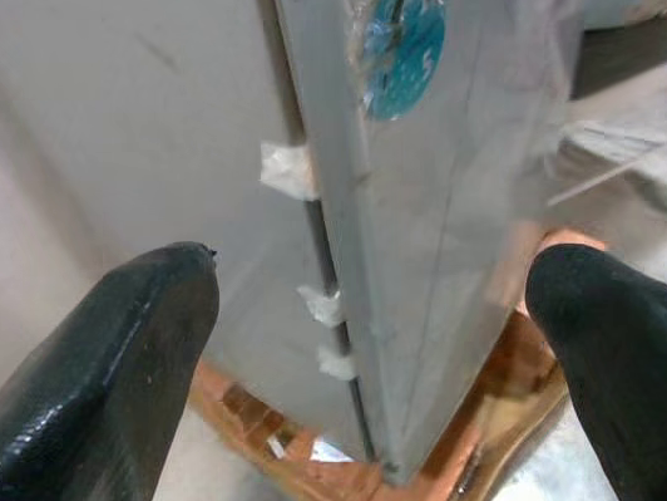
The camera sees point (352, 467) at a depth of 0.649 m.
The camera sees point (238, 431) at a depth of 0.770 m.
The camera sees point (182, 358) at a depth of 0.085 m.
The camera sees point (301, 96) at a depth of 0.252 m.
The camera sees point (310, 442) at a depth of 0.656 m.
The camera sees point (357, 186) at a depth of 0.279 m.
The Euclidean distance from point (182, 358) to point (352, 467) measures 0.621 m.
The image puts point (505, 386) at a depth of 0.875 m.
